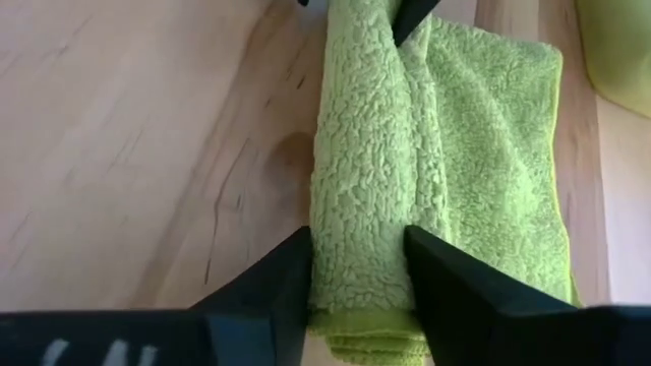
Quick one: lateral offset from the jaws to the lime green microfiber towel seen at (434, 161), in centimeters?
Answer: right by 2.9 centimeters
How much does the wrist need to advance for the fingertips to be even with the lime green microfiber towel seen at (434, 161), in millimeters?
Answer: 21 millimeters
